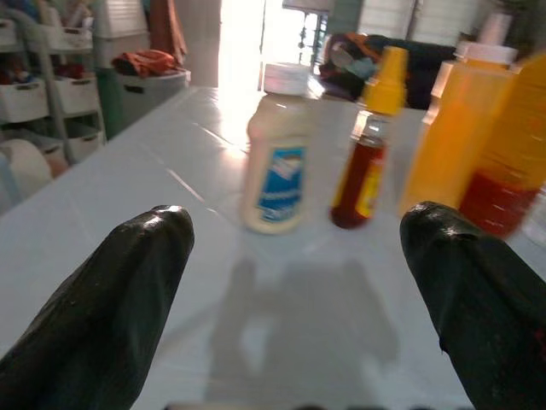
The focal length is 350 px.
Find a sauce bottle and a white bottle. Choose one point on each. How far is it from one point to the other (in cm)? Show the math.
Sauce bottle: pixel (353, 207), depth ≈ 31.4 cm
White bottle: pixel (279, 128), depth ≈ 25.8 cm
Difference in the image plane ≈ 8.9 cm
Depth difference = 31.4 - 25.8 = 5.6 cm
Distance = sqrt(difference in the image plane^2 + depth difference^2) = sqrt(8.9^2 + 5.6^2) = 10.5 cm
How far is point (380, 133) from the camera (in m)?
0.293
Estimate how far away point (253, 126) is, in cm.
25.6
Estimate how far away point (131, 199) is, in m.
0.350
